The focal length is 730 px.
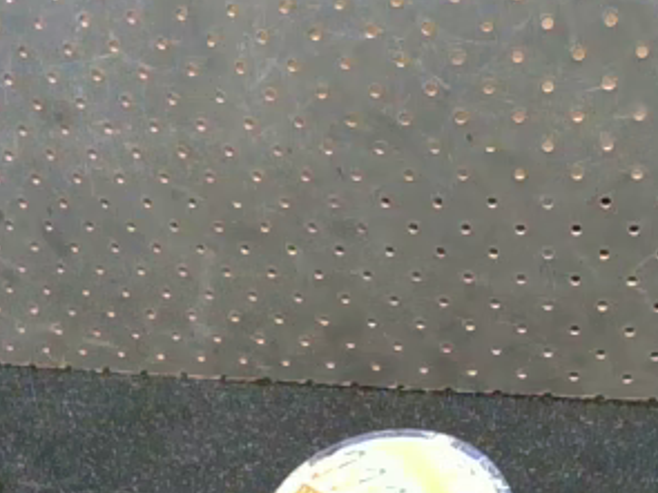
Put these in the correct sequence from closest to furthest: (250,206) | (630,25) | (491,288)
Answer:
(630,25), (491,288), (250,206)

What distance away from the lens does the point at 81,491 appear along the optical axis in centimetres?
36.1

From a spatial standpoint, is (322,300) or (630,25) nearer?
(630,25)

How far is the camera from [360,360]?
15.62 inches

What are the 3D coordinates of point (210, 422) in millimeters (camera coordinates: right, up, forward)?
(-61, -94, 394)

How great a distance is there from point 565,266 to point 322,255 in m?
0.12

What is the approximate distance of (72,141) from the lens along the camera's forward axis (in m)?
0.41

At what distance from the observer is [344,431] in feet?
1.21

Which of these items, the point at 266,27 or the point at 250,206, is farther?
the point at 250,206

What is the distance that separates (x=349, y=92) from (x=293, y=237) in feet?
0.27

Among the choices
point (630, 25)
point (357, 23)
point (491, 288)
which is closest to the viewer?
point (630, 25)

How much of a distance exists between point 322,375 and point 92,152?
16.8 centimetres

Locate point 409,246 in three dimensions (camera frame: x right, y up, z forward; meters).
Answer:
(0.041, 0.000, 0.362)

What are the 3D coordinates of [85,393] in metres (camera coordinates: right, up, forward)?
(-0.138, -0.086, 0.438)

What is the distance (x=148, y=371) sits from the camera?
44.9 centimetres

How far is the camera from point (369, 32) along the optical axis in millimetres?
333

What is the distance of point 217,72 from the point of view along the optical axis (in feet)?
1.20

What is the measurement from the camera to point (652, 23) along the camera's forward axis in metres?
0.29

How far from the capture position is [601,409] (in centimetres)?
34.7

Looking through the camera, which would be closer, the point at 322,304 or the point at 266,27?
the point at 266,27

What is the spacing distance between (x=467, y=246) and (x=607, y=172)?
0.07 m

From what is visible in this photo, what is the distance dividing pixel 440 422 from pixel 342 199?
0.12m

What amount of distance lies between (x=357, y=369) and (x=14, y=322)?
21.6cm
